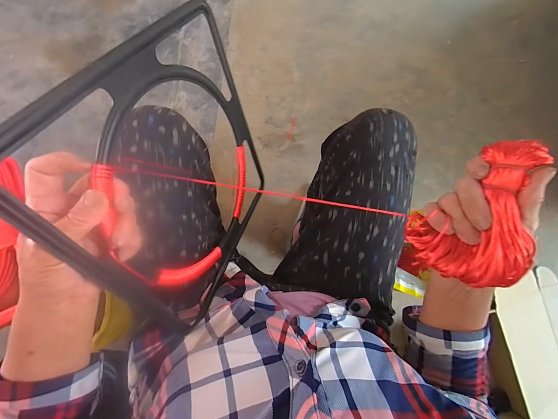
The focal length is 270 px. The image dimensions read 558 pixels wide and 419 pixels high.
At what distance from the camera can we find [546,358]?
0.83m

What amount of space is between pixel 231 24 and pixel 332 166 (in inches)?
28.32

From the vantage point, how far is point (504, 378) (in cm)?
77.0

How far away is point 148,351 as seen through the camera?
0.37 m

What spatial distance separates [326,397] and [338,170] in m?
0.33

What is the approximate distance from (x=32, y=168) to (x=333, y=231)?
0.38 meters

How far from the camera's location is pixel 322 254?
448 mm

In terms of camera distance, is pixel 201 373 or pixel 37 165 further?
pixel 201 373

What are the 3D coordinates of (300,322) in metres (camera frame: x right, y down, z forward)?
(0.026, 0.136, 0.320)

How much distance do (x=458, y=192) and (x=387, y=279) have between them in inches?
7.56

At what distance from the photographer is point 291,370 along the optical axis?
26.9 cm

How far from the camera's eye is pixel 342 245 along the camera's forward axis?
0.43 m

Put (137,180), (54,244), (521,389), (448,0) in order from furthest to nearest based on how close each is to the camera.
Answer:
(448,0) > (521,389) > (137,180) > (54,244)

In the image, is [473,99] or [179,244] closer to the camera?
[179,244]

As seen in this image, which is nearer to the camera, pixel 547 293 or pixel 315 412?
pixel 315 412

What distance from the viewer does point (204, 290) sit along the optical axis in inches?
16.04

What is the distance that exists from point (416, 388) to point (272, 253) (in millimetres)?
577

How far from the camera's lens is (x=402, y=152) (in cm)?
42.9

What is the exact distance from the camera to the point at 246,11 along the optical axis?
90.4 centimetres

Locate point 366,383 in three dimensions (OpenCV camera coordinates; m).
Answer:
(0.086, 0.171, 0.261)

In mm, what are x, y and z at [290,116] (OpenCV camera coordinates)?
(38, -300, 883)

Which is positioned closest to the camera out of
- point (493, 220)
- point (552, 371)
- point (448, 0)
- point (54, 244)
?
point (54, 244)

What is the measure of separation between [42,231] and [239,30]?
0.91m
